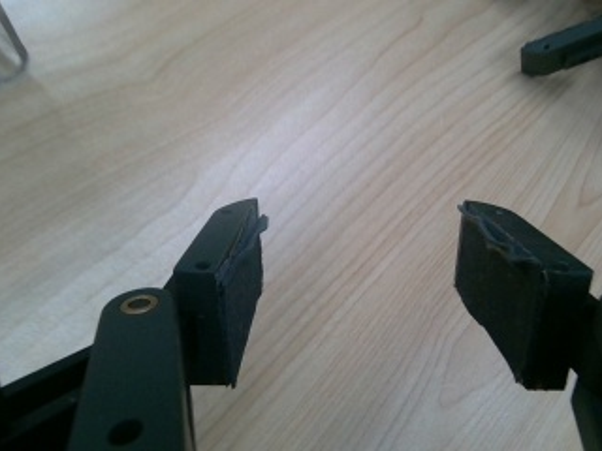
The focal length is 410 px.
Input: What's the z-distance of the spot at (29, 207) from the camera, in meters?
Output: about 0.150 meters
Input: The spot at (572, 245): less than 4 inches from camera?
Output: no
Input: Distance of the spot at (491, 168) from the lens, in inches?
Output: about 7.8 inches
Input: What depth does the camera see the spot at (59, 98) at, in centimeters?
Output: about 16.5 centimeters
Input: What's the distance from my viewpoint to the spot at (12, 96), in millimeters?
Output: about 162 millimeters
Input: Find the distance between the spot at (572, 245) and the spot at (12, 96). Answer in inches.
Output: about 10.0 inches
